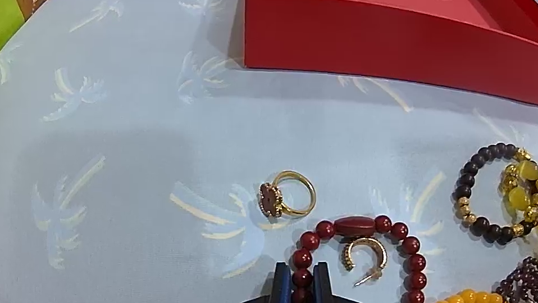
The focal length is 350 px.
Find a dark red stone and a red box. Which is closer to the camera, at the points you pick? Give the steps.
Dark red stone: pixel (351, 226), depth ≈ 13.6 cm
Red box: pixel (489, 39), depth ≈ 16.4 cm
Compare the depths: 13.6 < 16.4
Answer: dark red stone
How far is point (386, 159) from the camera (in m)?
0.16
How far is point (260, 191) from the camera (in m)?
0.14
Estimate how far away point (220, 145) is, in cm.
15.6
